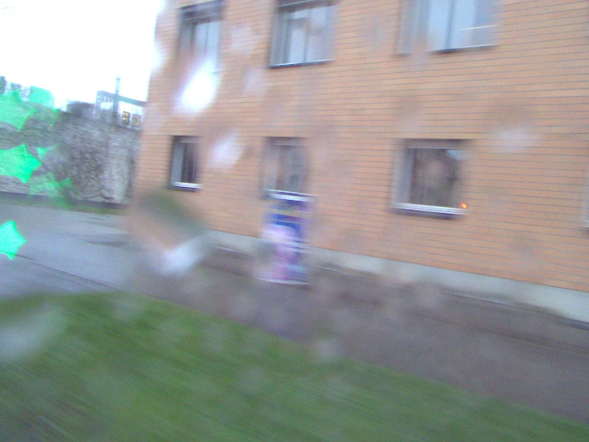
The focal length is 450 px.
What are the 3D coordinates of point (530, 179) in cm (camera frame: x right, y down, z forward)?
(434, -74, 796)

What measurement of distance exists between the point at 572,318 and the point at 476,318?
6.87ft

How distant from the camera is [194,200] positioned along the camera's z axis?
13202 mm

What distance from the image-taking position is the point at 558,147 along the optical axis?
25.4ft

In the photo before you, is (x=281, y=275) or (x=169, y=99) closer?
(x=281, y=275)

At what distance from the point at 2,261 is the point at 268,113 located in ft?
21.7

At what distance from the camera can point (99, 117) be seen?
3314 centimetres

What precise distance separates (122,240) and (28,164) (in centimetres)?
2120

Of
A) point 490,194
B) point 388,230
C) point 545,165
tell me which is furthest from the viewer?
point 388,230

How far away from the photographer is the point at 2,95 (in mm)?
28476

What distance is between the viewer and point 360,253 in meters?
9.97

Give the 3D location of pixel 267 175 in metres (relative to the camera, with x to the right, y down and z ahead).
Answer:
(-0.69, -1.15, 11.91)

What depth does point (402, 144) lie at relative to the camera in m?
9.69

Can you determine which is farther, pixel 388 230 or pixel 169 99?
pixel 169 99

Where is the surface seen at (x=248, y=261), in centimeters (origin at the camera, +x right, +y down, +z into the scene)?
(-108, 92, 1071)

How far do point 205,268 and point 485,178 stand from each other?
577 cm

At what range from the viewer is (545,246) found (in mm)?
7757

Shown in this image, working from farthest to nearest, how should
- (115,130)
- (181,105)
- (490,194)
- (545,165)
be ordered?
(115,130) > (181,105) > (490,194) > (545,165)

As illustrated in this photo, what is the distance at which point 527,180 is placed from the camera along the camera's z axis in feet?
26.2

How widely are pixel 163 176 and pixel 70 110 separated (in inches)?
837

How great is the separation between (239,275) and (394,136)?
436cm

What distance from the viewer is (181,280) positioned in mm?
7539

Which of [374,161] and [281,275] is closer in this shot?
[281,275]
